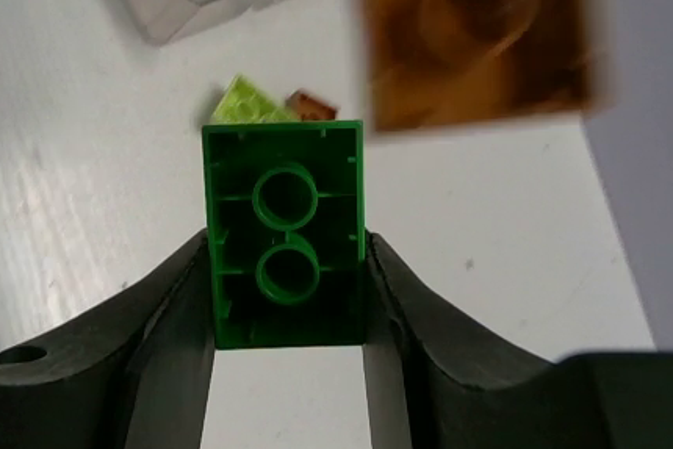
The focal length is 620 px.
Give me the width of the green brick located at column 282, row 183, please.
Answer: Approximately 3.2 cm.
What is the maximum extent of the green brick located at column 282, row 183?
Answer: Around 4.6 cm long.
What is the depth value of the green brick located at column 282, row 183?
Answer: Depth: 12.8 cm.
